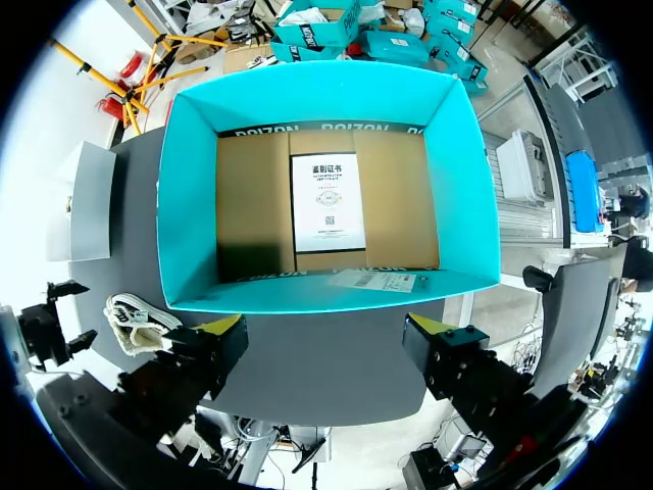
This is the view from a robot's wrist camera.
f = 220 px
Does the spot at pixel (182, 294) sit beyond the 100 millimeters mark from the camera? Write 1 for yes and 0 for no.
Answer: 1
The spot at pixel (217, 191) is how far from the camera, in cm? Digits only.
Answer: 34.2
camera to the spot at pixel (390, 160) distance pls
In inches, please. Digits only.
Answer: 13.6
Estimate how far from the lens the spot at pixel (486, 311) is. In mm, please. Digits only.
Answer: 1135
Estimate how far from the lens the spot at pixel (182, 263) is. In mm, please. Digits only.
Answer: 234
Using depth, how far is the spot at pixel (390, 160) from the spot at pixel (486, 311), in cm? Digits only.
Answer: 141.4
